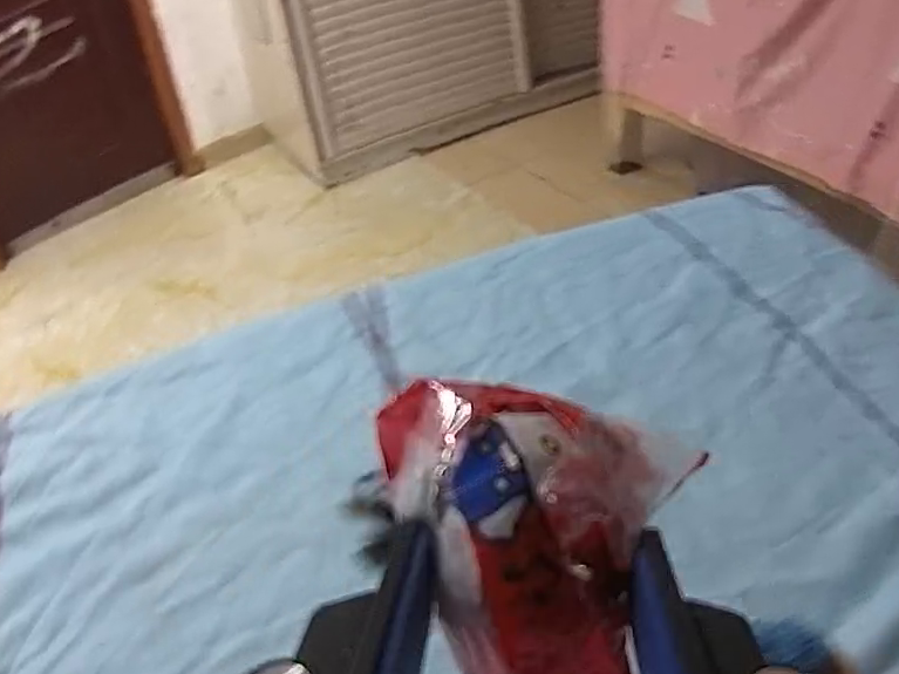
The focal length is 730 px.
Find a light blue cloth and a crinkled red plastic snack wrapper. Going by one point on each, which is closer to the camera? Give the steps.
Light blue cloth: pixel (142, 538), depth: about 24.9 cm
Crinkled red plastic snack wrapper: pixel (539, 495), depth: about 10.9 cm
Comparison: 10.9 < 24.9
Closer to the camera: crinkled red plastic snack wrapper
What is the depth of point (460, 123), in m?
2.265
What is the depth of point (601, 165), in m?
2.053
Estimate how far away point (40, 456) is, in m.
0.284
